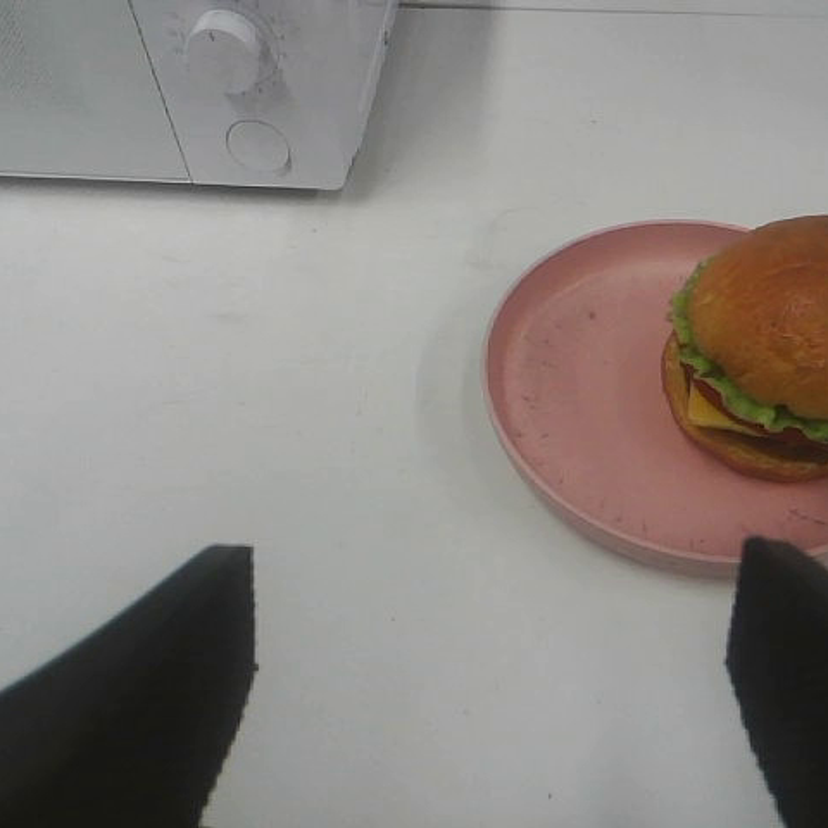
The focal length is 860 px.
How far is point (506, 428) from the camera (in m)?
0.41
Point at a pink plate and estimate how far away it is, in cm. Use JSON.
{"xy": [587, 430], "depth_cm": 42.5}
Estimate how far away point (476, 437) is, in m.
0.43
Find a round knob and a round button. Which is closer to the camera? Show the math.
Round knob: pixel (226, 43), depth: about 42.9 cm
Round button: pixel (257, 145), depth: about 49.5 cm
Depths: 42.9 < 49.5
Closer to the camera: round knob
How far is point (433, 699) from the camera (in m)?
0.35
